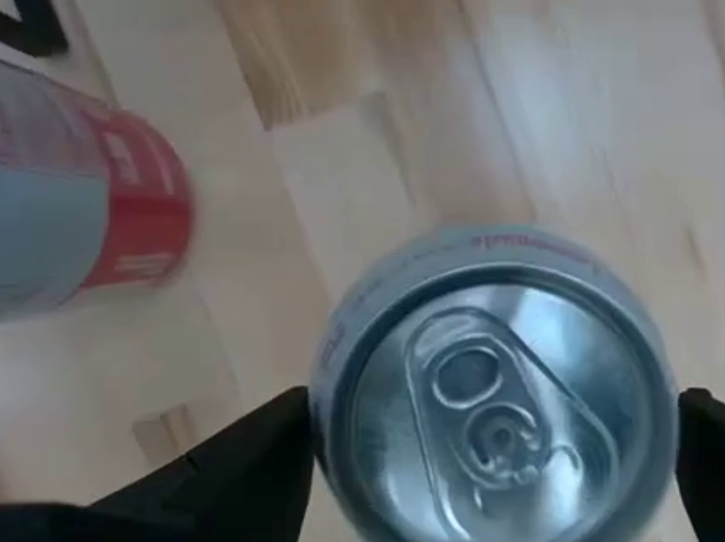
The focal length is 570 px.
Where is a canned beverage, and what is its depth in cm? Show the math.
Pixel: (497, 413)
Edge pixels: (316, 428), (675, 395)
Size in pixels = sqrt((675 - 316)^2 + (428 - 395)^2) = 361 px
Real size ≈ 5.5 cm
Depth = focal length * real size / size in pixels = 570 * 5.5 / 361 = 8.7 cm
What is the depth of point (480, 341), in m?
0.09
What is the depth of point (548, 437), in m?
0.09
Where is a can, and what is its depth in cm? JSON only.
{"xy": [37, 190], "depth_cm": 11.6}
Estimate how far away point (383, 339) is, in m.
0.09
